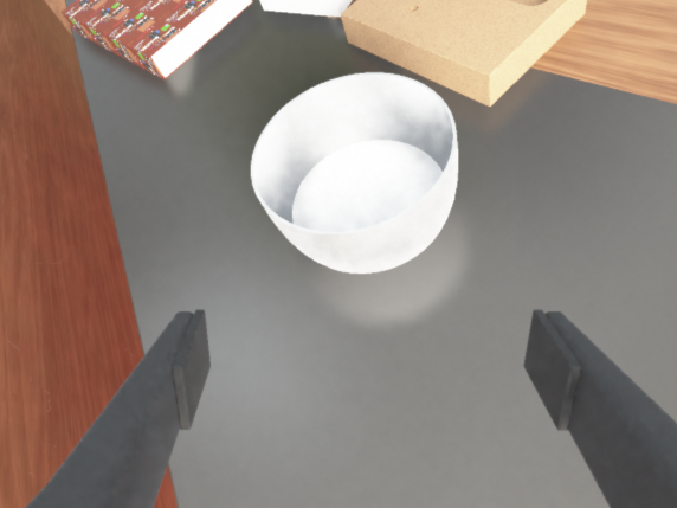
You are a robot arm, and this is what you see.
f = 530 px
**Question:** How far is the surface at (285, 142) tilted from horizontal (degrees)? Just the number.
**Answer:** 86

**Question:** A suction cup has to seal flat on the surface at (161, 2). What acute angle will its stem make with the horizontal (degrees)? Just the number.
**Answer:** 90

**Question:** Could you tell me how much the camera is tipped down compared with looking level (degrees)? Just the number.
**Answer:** 56

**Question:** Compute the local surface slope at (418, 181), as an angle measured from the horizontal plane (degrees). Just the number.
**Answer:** 0

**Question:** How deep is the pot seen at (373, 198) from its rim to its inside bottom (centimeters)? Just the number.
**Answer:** 6.7

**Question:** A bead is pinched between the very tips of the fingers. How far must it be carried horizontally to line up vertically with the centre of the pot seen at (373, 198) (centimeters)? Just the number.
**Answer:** 20.8

